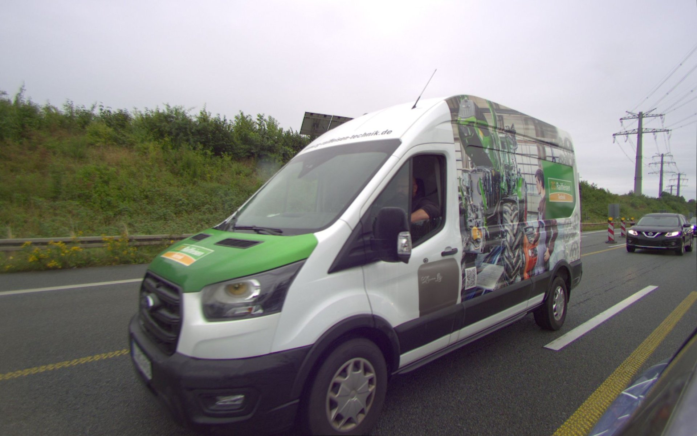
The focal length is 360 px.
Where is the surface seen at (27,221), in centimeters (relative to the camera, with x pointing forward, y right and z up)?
(1261, -1106, -25)

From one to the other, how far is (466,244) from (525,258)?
4.04ft

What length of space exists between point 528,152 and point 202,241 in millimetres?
3604

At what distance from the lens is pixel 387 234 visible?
251 centimetres

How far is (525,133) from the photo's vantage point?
13.8ft

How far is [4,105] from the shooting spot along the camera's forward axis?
15925 millimetres

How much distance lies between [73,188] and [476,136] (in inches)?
654

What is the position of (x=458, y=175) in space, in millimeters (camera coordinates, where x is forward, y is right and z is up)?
(3205, 1020, 329)

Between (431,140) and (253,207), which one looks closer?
(431,140)

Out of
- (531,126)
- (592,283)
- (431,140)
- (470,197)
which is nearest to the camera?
(431,140)

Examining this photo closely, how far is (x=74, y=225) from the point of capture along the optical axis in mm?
12226

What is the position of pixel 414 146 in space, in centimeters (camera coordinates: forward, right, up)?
(289, 57, 52)

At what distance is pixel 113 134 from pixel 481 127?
20144mm

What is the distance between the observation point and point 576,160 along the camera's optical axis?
5.26 metres

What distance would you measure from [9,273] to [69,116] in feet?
41.9

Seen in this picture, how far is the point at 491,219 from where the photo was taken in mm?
3491

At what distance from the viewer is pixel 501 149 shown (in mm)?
3716

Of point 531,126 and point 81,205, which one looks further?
point 81,205

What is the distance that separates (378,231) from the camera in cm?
247

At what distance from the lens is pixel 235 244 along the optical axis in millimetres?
2566

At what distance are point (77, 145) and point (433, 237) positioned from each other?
1941 cm

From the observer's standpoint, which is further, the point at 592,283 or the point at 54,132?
the point at 54,132

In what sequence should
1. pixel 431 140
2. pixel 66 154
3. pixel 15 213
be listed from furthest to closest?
1. pixel 66 154
2. pixel 15 213
3. pixel 431 140
